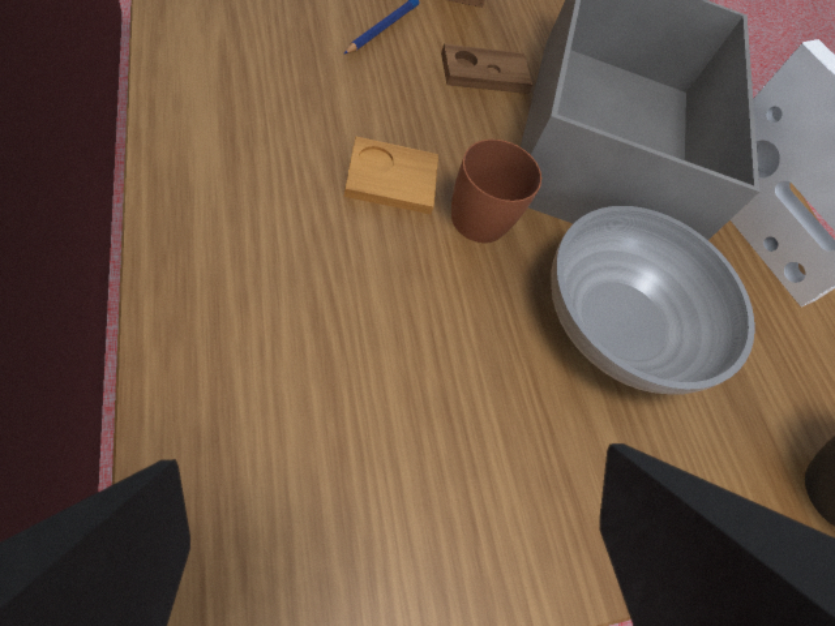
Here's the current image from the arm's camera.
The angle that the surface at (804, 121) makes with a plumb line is 0°.
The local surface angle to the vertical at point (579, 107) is 90°.
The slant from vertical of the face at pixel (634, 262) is 55°.
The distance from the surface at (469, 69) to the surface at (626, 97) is 0.17 m.
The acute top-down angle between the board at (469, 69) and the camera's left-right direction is 6°.
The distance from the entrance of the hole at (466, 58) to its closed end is 0.01 m.
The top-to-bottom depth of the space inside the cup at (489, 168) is 0.06 m.
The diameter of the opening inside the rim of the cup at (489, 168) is 0.06 m.
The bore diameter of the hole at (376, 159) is 0.03 m.
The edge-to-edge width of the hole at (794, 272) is 0.02 m.
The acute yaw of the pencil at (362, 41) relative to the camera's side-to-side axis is 57°.
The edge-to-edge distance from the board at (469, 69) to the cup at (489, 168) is 0.13 m.
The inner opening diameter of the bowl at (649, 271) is 0.14 m.
